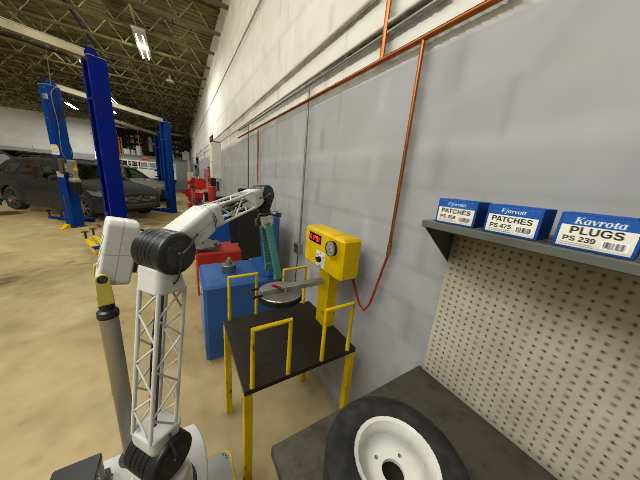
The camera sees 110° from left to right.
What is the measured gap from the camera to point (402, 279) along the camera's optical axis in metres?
1.188

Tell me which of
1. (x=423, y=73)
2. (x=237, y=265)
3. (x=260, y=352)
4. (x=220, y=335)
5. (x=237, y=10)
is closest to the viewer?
(x=423, y=73)

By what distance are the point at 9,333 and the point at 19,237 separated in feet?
15.025

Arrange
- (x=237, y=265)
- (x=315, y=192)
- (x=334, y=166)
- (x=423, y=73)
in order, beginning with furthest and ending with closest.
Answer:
(x=237, y=265) → (x=315, y=192) → (x=334, y=166) → (x=423, y=73)

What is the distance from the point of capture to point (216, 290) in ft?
6.552

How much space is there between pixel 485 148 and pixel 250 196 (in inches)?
37.05

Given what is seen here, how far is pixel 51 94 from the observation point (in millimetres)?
5339

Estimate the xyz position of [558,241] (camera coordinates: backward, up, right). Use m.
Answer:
(-0.526, -0.004, 0.556)

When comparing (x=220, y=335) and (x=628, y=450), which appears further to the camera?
(x=220, y=335)

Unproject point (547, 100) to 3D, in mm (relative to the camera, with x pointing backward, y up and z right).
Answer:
(-685, 424, 691)

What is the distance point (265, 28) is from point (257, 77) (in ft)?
1.699

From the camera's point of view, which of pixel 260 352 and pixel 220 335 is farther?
pixel 220 335

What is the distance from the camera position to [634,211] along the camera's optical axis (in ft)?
1.855

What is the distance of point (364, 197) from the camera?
1.396 m

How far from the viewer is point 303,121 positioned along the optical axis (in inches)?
78.85

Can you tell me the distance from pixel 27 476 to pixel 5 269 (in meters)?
4.124

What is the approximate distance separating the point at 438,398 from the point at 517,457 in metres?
0.262

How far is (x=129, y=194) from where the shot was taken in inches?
284.82

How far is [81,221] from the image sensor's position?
20.514 feet

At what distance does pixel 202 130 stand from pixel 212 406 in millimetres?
11006

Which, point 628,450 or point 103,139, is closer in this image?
point 628,450

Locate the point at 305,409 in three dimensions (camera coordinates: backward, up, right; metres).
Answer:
(-1.780, -1.338, -0.114)

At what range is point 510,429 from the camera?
0.808m
